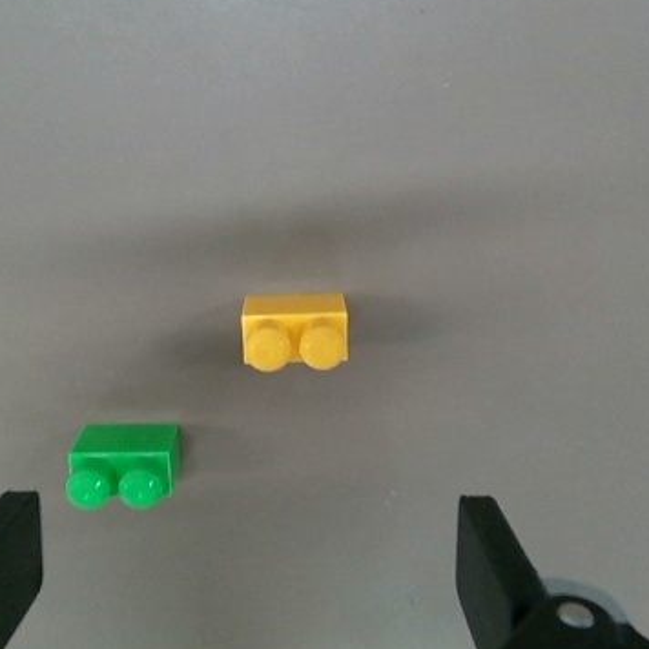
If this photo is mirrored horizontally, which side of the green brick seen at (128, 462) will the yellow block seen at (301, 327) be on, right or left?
Left

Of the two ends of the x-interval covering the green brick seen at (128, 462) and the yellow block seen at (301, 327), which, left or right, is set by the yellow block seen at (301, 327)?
Right

